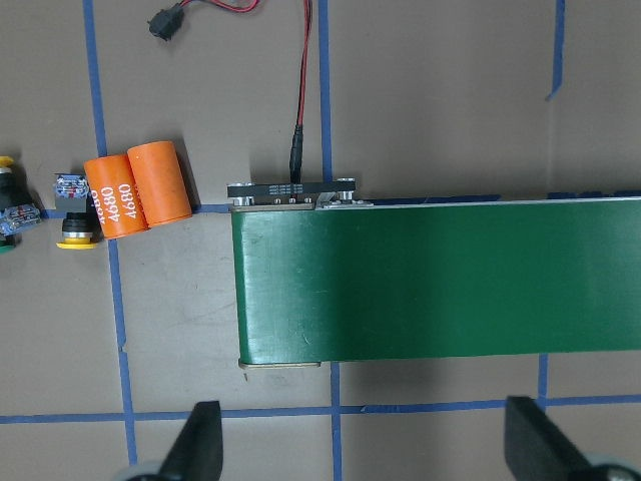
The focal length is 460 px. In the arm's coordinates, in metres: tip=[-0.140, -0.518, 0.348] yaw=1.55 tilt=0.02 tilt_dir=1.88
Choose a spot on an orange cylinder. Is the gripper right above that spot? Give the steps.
Orange cylinder: pixel (154, 160)
Spot straight below the gripper: (334, 270)
Offset right in the picture ≈ -0.174 m
Offset up in the picture ≈ 0.108 m
Picture right, in the arm's axes = (cos(yaw), sin(yaw)) = (cos(1.55), sin(1.55)) = (0.021, 1.000)
Picture up, in the arm's axes = (-sin(yaw), cos(yaw)) = (-1.000, 0.021)
Move = offset right × picture right + offset up × picture up = -0.174 × (0.021, 1.000) + 0.108 × (-1.000, 0.021) = (-0.112, -0.172) m
New position = tip + move = (-0.140, -0.518) + (-0.112, -0.172) = (-0.252, -0.690) m
Length of the move = √((-0.112)² + (-0.172)²) = 0.205 m
Lined up (within 0.02 m)? 0.205 ≥ 0.02, so no
